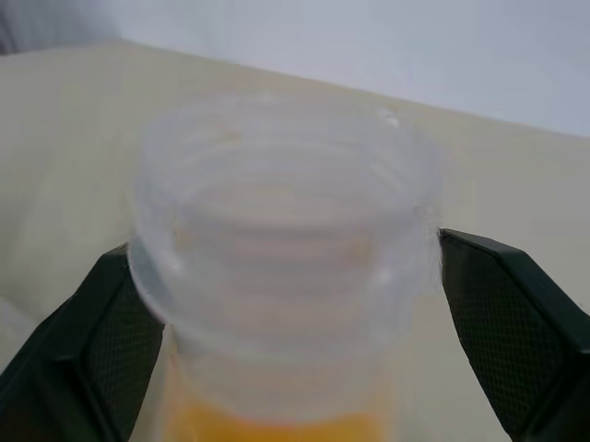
Q: What's the range from the camera to point (x=520, y=293)?
A: 2.6 inches.
Q: What's the range from the camera to point (x=546, y=360)?
A: 2.4 inches.
Q: What's the range from the camera to point (x=105, y=349)?
A: 2.4 inches.
Q: What's the range from the camera to point (x=548, y=381)?
A: 2.4 inches.
Q: What's the range from the camera to point (x=471, y=284)?
A: 3.2 inches.
Q: What's the range from the camera to point (x=442, y=234)?
A: 3.9 inches.
Q: Could you estimate how far point (x=91, y=297) is from the camera?
A: 2.5 inches.
Q: How far is point (x=442, y=234) located from point (x=91, y=297)?
A: 3.4 inches.
